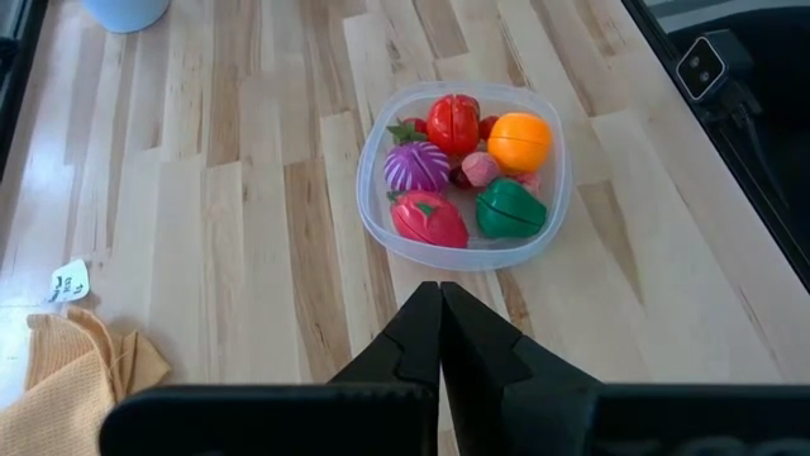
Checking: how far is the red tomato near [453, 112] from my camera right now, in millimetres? about 357 mm
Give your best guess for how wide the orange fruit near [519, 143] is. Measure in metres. about 0.052 m
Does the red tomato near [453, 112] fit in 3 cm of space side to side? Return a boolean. false
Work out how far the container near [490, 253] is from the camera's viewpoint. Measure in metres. about 0.334 m
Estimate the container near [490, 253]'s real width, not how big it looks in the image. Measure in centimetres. about 20.0 cm
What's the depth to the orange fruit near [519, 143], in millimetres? about 337 mm
